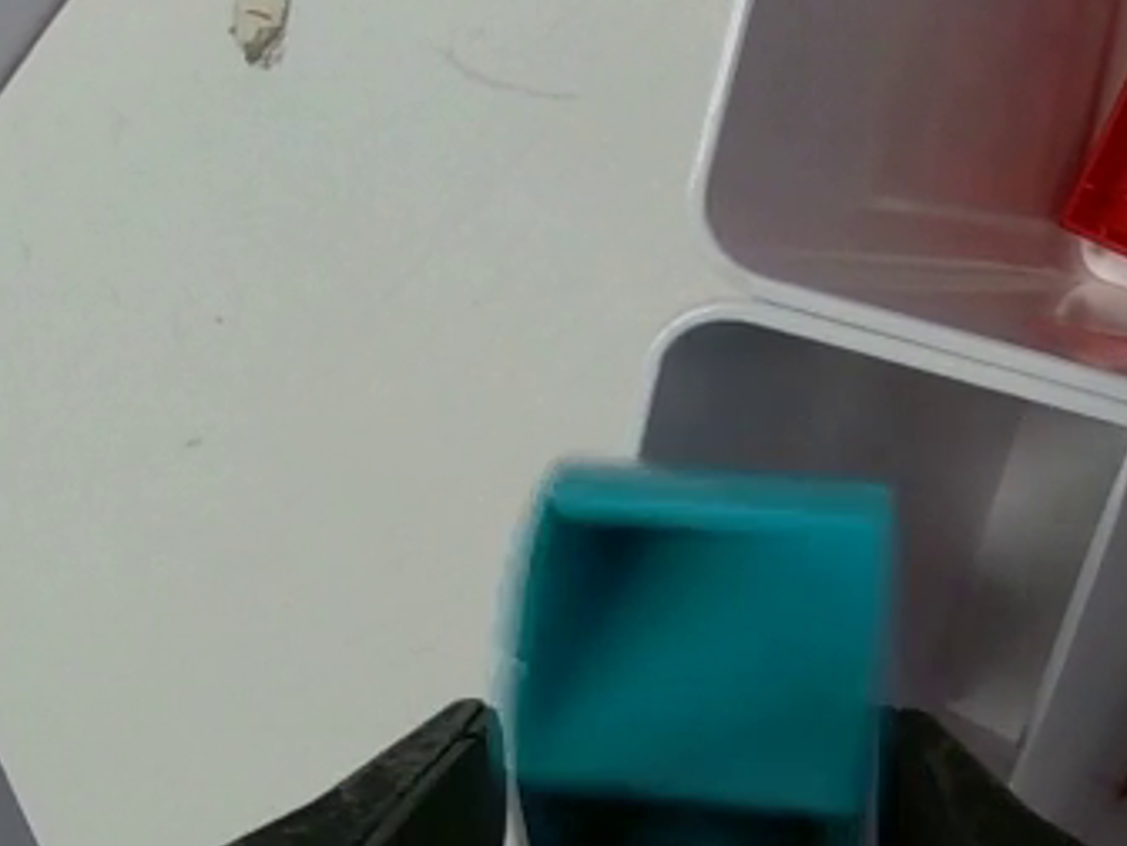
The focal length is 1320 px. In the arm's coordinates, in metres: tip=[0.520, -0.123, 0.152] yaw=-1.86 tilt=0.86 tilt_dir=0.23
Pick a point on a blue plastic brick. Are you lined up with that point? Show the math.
Blue plastic brick: pixel (702, 619)
Spot straight below the gripper: (685, 738)
Offset right in the image ≈ 0.009 m
Offset up in the image ≈ 0.016 m
Image right, in the arm's axes = (cos(yaw), sin(yaw)) = (cos(-1.86), sin(-1.86)) = (-0.285, -0.958)
Image up, in the arm's axes = (-sin(yaw), cos(yaw)) = (0.958, -0.285)
Move = offset right × image right + offset up × image up = 0.009 × (-0.285, -0.958) + 0.016 × (0.958, -0.285) = (0.013, -0.013) m
Target = tip + move = (0.520, -0.123) + (0.013, -0.013) = (0.533, -0.136) m
Distance to move = √(0.013² + (-0.013)²) = 0.018 m
Lined up (within 0.02 m)? 0.018 < 0.02, so yes
